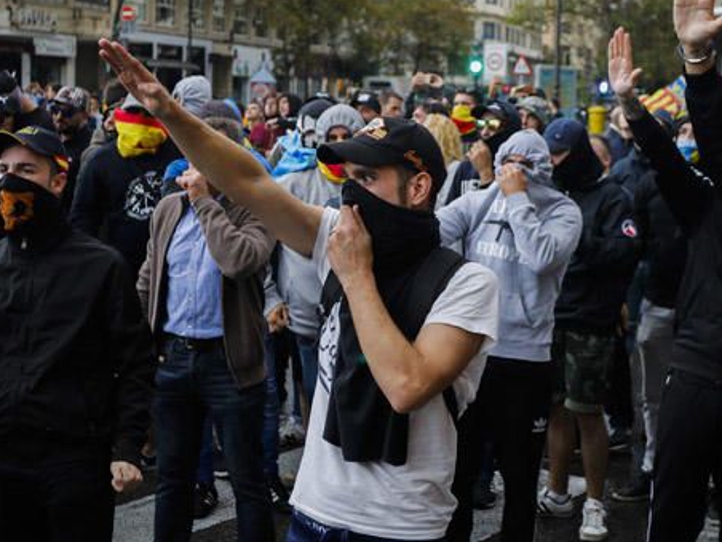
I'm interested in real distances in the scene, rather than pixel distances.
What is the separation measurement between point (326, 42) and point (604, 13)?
17.0 m

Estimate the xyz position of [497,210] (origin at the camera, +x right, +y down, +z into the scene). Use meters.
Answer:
(0.67, -0.30, 5.72)

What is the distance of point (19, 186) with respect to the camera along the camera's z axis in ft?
13.2

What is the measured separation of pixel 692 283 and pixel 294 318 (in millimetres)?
2801

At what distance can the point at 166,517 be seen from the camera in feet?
17.2

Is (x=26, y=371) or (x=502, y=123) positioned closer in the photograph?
(x=26, y=371)

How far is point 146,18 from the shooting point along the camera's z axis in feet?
148

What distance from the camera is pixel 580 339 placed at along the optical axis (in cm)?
656

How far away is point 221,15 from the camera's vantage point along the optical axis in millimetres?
51867

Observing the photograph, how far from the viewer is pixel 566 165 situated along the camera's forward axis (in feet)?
21.3

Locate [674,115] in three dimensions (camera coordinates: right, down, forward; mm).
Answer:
(3225, -1592, 11964)

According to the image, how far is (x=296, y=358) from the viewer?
8.06 m

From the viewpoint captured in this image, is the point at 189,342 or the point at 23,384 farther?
the point at 189,342

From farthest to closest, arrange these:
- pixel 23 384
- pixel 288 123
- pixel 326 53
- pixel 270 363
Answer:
pixel 326 53, pixel 288 123, pixel 270 363, pixel 23 384

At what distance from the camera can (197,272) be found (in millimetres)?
5389

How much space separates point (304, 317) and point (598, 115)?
9.51m

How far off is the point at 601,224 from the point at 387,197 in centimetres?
350

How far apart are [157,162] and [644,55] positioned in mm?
37193

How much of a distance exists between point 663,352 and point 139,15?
40218mm

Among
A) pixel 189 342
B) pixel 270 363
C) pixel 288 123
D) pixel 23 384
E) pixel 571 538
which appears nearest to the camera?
pixel 23 384

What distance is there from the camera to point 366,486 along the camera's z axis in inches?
122

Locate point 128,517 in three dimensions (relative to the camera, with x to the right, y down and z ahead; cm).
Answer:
(-130, 137, 660)

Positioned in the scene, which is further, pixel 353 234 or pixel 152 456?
pixel 152 456
